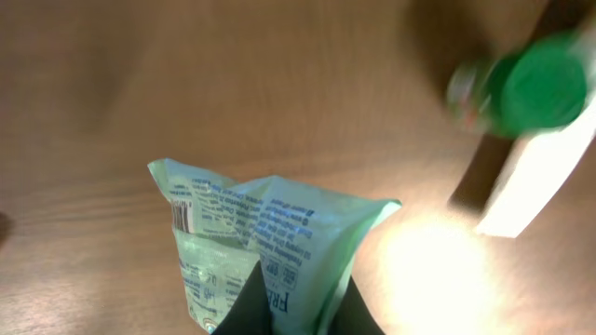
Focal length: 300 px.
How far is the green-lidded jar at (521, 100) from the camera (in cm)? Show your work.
True size ~ 6.0 cm
Opposite edges: (507, 55), (531, 132)
Apparent size = sqrt((531 - 507)**2 + (132 - 55)**2) = 81 px
Depth = focal length * true size / apparent size = 300 * 6.0 / 81 = 22.2 cm
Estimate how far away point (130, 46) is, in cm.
26.7
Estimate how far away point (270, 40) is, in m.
0.27
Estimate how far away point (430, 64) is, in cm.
28.4
